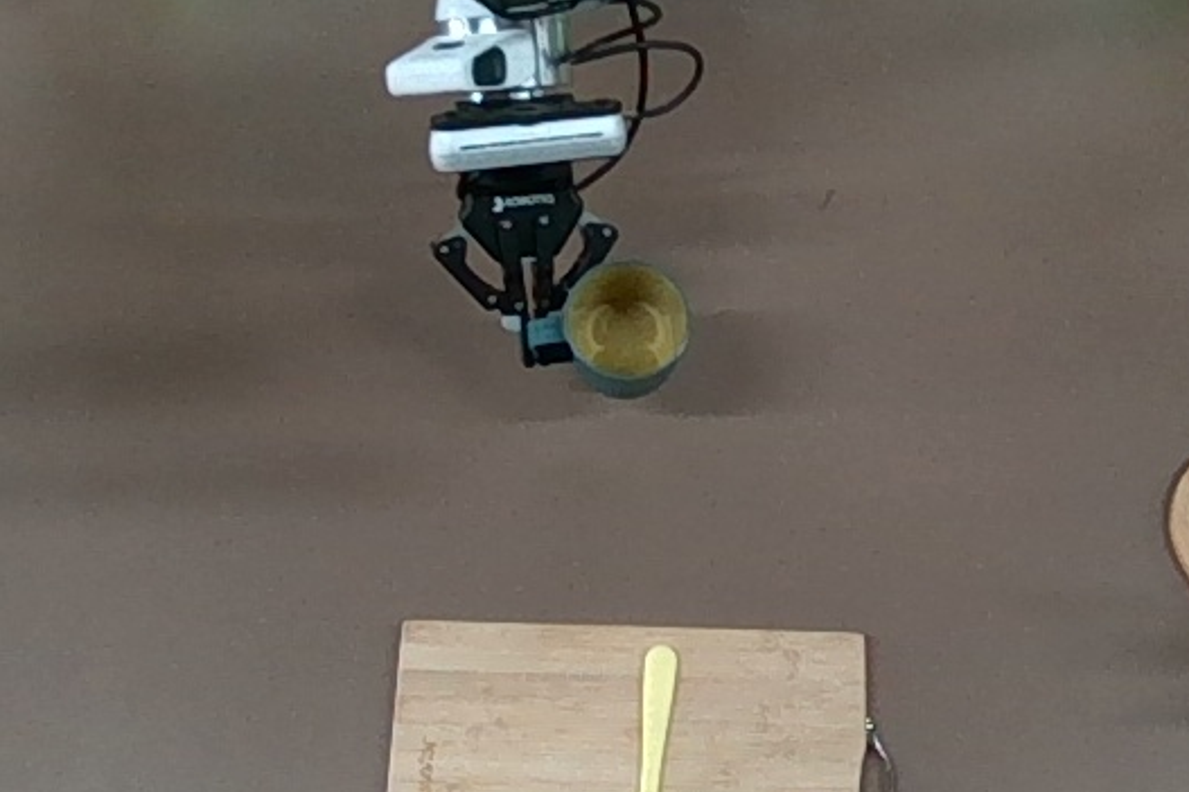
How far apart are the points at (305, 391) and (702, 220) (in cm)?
34.0
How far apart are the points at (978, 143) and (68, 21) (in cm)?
77.1
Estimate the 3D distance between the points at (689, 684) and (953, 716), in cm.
18.8
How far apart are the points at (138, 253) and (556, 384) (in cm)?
35.5
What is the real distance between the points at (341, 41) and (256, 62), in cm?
7.3
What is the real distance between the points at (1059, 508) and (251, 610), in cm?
59.8
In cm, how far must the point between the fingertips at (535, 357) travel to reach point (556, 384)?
10.5
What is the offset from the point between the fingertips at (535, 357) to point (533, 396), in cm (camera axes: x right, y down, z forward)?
-0.9, 2.7, 10.1
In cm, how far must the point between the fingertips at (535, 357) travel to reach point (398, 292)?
18.6
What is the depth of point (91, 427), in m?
1.140
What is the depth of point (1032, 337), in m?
1.149
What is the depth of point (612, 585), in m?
1.086
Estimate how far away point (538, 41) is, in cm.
95.1
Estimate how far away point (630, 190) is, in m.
1.198
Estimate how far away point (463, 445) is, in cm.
112.5
